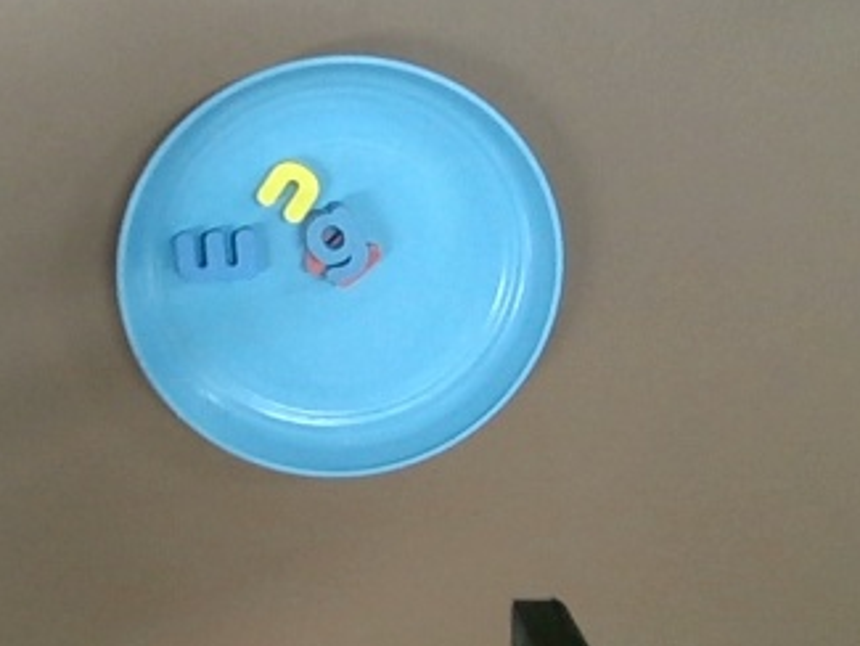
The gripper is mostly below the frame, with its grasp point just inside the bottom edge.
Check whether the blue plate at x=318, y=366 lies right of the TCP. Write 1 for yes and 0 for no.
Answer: 1
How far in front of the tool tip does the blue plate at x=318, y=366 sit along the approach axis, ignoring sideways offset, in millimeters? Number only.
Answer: 325
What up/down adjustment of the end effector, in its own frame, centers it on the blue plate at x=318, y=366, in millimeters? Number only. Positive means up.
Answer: -36
